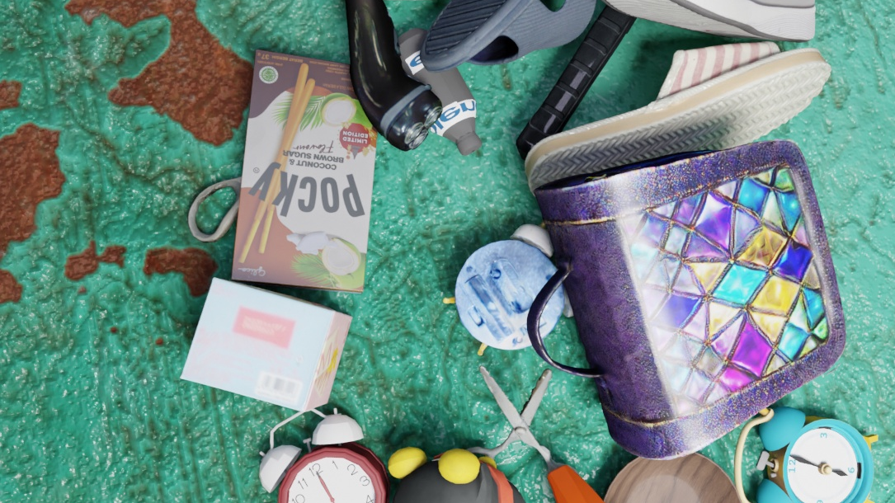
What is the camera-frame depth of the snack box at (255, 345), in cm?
58.6
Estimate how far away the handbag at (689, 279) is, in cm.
57.4
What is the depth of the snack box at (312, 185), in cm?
62.2
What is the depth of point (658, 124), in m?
0.60
